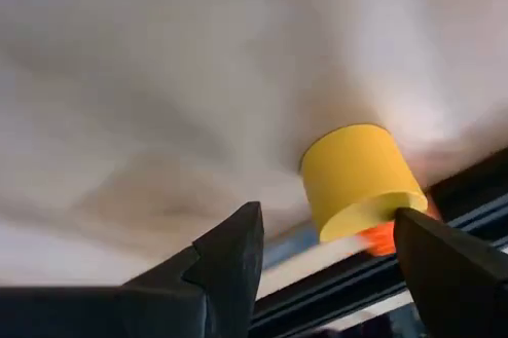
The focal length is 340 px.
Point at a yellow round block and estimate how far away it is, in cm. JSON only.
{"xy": [362, 179], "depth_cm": 9.9}
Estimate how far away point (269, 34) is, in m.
0.08
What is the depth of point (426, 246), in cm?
8.3
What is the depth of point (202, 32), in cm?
7.9
